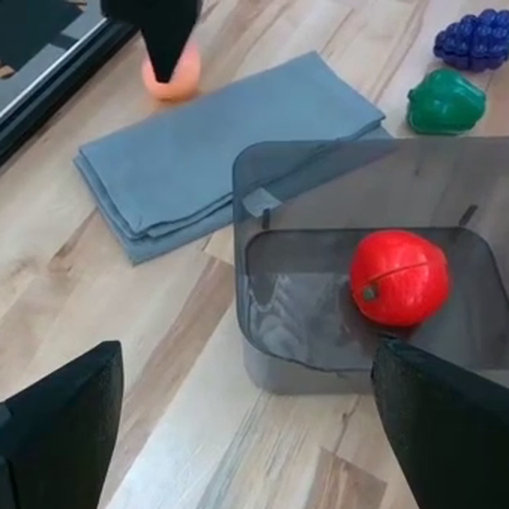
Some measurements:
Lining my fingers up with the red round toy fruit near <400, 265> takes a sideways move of 10.7 cm to the right.
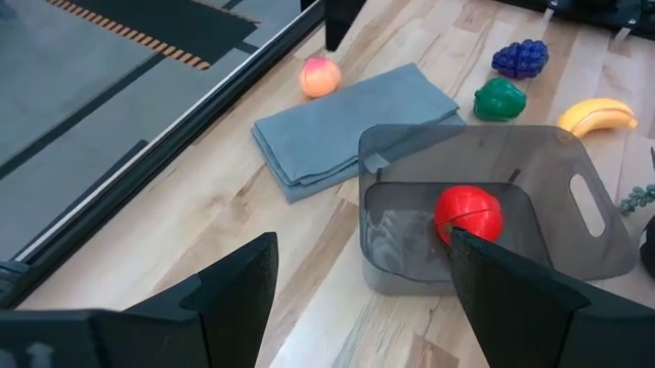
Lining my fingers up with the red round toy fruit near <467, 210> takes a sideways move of 10.8 cm to the right.
